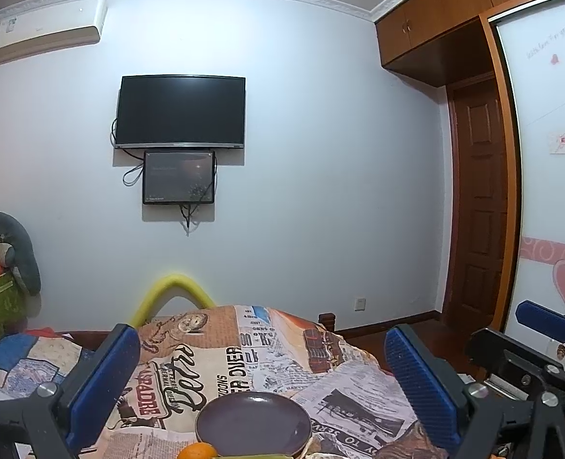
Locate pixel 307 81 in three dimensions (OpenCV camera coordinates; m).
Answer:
(0.175, -0.971, 1.777)

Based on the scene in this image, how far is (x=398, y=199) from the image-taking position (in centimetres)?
208.9

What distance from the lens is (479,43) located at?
4.100 feet

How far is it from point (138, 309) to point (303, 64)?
1854mm

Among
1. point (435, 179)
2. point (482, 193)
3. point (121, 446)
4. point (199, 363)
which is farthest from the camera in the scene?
point (435, 179)

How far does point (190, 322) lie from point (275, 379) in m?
0.340

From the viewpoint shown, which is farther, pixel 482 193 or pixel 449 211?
pixel 449 211

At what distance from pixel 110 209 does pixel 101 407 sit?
5.480ft

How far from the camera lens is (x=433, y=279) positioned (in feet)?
7.586

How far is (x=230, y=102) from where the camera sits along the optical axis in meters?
1.567

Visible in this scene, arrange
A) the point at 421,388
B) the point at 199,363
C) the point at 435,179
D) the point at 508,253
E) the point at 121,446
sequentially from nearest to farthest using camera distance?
the point at 421,388, the point at 121,446, the point at 199,363, the point at 508,253, the point at 435,179

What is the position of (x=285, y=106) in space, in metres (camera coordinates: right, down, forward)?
(0.028, -0.767, 1.746)

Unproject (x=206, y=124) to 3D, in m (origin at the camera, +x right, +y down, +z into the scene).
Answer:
(-0.413, -0.583, 1.531)

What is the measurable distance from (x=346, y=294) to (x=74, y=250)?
1786 mm

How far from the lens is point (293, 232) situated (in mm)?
1832

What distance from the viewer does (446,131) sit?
2.158 m

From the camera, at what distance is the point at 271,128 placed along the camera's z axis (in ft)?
5.676

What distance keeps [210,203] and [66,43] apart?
146.7 cm

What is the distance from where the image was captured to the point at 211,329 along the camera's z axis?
79.7 cm

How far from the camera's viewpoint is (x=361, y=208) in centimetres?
198.4

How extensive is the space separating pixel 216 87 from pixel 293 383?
60.55 inches

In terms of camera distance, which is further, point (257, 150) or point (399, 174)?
point (399, 174)

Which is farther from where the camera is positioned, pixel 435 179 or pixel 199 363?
pixel 435 179
